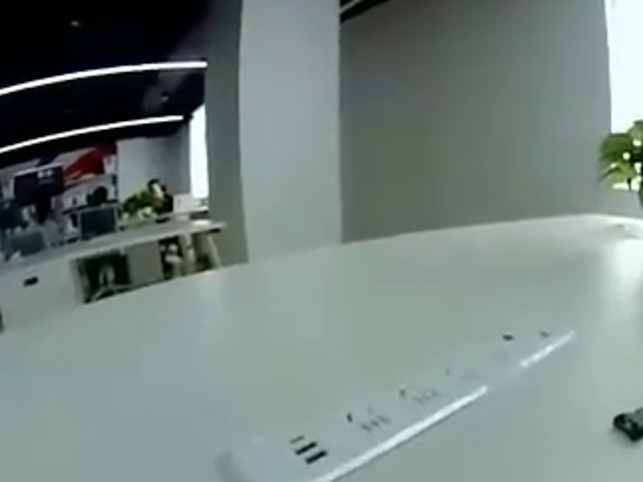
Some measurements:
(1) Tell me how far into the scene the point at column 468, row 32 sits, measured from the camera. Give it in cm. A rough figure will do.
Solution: About 249 centimeters
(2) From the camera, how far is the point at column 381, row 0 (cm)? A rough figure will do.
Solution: About 308 centimeters
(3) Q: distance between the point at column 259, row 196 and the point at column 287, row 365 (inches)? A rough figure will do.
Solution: About 88 inches
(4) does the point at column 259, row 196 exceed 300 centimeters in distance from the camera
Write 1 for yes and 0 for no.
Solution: 0
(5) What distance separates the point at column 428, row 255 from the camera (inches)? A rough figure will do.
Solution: About 28 inches
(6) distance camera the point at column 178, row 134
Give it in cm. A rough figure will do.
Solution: About 616 centimeters
